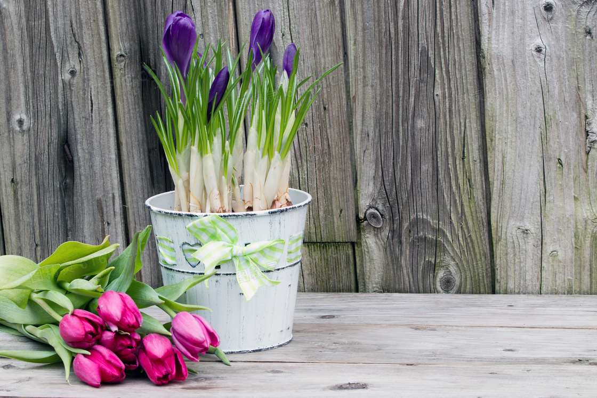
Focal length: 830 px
**Question:** Which is of larger size, the bucket rim or the ribbon bow?
**Answer:** I'd go with the bucket rim.

**Question:** To pick up the potted plant, how wide is it across, in meters?
**Answer:** About 0.137 m across.

**Question:** Actual length of the potted plant, please. Measure in meters.
**Answer:** Probably 0.264 m.

**Question:** Grasp planning: width of the white metal bucket, in meters?
**Answer:** Best guess: 0.138 m.

**Question:** Find the distance between the white metal bucket and the camera. Measure in meters.
**Answer:** Close to 0.696 m.

**Question:** Using depth, how far is the potted plant located at column 215, row 179 from the ribbon bow located at column 231, row 250, in meters?
**Answer:** 0.066 m or so.

